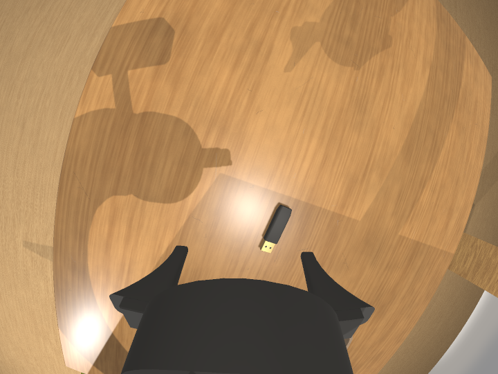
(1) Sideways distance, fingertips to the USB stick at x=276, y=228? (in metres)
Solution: right: 0.028 metres
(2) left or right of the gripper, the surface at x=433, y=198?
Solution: right
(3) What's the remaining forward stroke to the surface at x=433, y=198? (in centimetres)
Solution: 17.0 centimetres
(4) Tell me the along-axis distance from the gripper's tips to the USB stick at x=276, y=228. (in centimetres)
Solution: 9.8 centimetres
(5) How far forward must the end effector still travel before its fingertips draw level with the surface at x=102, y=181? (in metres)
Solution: 0.081 metres
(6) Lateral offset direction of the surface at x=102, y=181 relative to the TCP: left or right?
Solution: left
